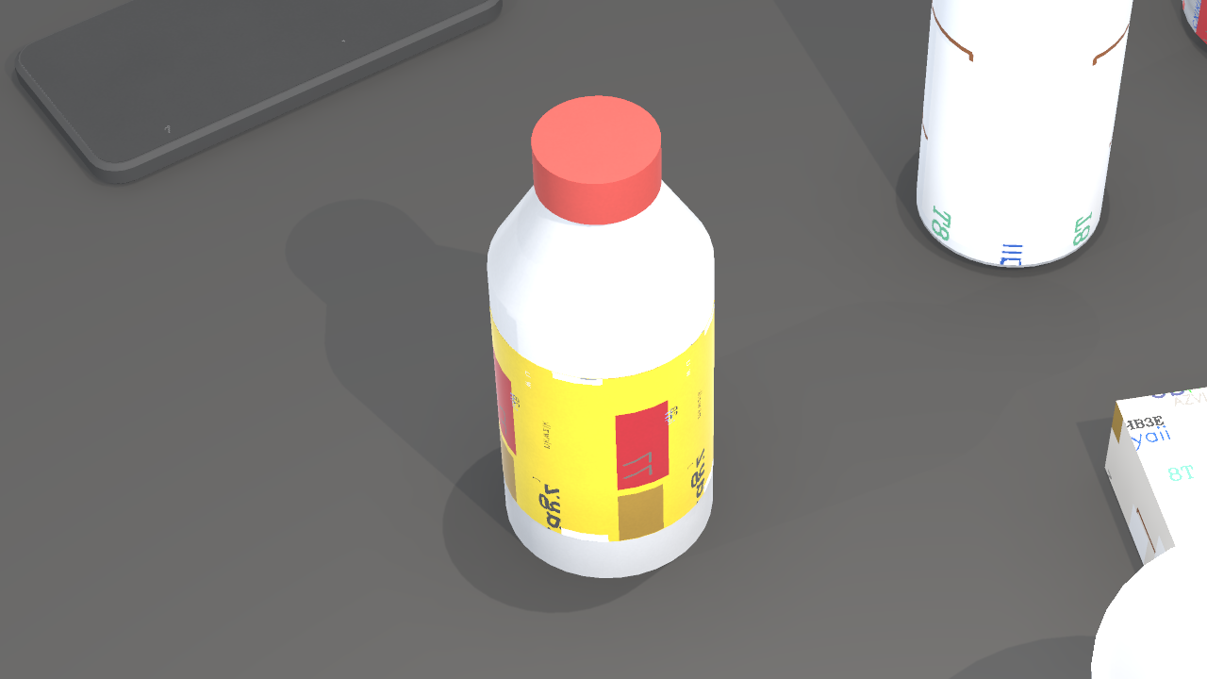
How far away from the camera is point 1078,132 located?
0.734m

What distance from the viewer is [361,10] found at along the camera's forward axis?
84.6 cm

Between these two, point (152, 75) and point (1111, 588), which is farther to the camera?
point (152, 75)

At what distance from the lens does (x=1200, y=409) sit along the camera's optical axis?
27.45 inches

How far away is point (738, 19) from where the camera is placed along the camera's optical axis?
0.851 meters

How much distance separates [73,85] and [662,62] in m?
0.180

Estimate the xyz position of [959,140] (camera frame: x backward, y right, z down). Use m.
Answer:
(-0.743, 0.097, -0.054)

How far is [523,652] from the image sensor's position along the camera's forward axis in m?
0.685

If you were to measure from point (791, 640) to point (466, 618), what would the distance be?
83 mm

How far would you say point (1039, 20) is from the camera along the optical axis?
2.302 ft

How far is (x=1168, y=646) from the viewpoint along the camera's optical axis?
22.97 inches

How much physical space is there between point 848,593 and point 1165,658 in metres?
0.124

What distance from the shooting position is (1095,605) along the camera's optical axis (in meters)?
0.690

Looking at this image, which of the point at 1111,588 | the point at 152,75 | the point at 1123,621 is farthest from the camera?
the point at 152,75

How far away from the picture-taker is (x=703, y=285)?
64.6 centimetres

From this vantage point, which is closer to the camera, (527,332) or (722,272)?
(527,332)

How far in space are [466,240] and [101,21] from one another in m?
0.148

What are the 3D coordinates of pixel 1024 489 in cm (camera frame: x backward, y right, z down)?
(-71.7, 11.1, 4.0)

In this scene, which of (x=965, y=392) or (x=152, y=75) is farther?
(x=152, y=75)

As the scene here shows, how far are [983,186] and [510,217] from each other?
0.161m

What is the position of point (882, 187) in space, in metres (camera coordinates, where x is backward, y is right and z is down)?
(-0.797, 0.082, -0.045)

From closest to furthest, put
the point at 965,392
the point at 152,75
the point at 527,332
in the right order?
the point at 527,332, the point at 965,392, the point at 152,75

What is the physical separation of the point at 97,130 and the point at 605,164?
245 mm
